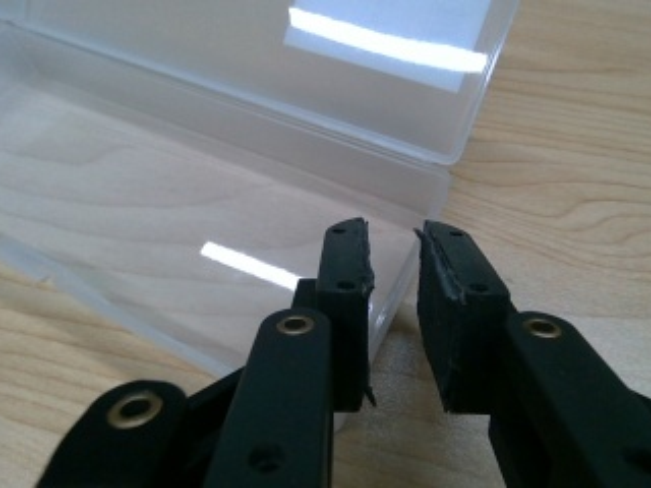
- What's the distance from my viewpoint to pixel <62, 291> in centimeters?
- 13.1 centimetres
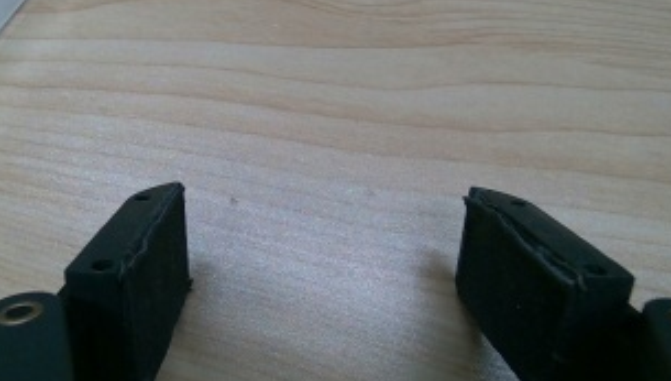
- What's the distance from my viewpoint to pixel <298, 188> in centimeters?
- 12.0 centimetres
